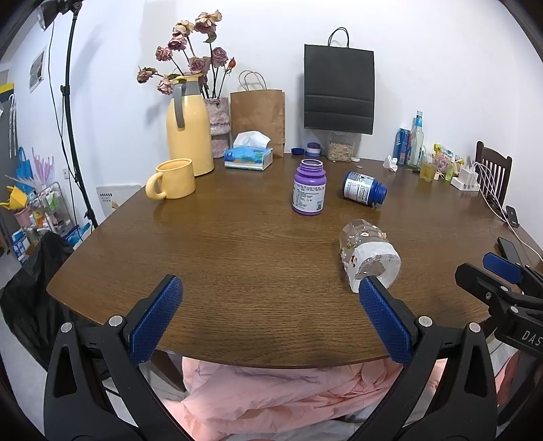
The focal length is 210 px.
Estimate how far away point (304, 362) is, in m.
0.166
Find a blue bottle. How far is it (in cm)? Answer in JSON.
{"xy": [365, 188], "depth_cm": 41.2}
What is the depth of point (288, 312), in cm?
22.0
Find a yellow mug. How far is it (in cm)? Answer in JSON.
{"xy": [172, 178], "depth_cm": 44.3}
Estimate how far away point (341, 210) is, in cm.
42.1
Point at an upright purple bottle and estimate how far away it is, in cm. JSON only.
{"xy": [309, 186], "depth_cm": 37.1}
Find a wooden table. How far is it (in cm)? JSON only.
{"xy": [221, 253], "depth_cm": 30.7}
